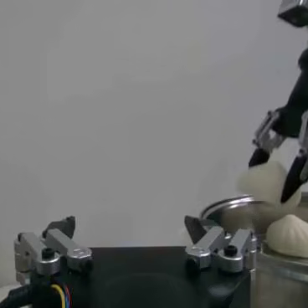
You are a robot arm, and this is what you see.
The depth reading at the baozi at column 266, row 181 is 0.376 meters.
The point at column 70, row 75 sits 0.632 meters from the camera.
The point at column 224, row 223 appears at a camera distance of 0.473 meters.
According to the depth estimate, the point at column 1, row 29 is 0.607 meters from the camera.
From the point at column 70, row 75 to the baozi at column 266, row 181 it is 0.480 meters.
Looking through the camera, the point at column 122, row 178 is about 0.664 meters away.
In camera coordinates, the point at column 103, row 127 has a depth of 0.649 meters.
